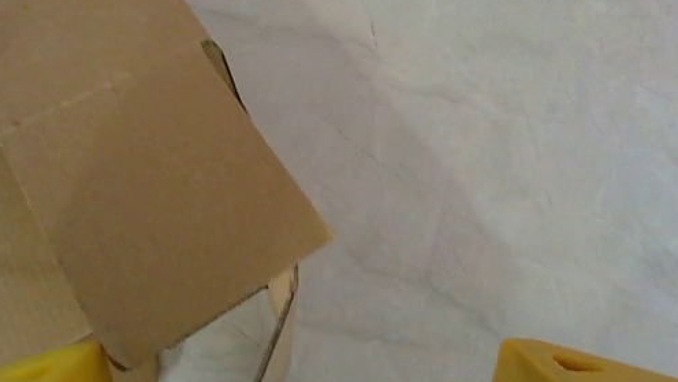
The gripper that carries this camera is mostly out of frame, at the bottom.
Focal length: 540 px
Give the lateral move that would center the gripper on the paper box at column 137, row 155.
=> Left 3 centimeters.
For the hand to aim right at the paper box at column 137, row 155, up or down according to its camera?
=> Up.
How far should the end effector advance along its axis to be level with the paper box at column 137, row 155?
=> 3 centimeters.
